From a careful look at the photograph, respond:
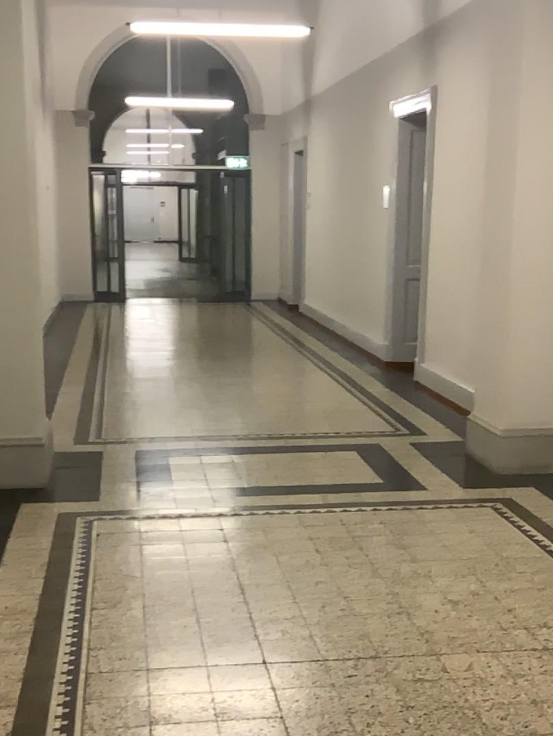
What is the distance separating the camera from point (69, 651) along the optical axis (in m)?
3.72

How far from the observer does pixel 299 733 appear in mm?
3167

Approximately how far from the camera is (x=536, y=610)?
4147mm

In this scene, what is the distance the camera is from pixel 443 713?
10.8 ft

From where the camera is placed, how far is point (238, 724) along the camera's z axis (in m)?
3.23

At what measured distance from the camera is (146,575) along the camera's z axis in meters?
4.46
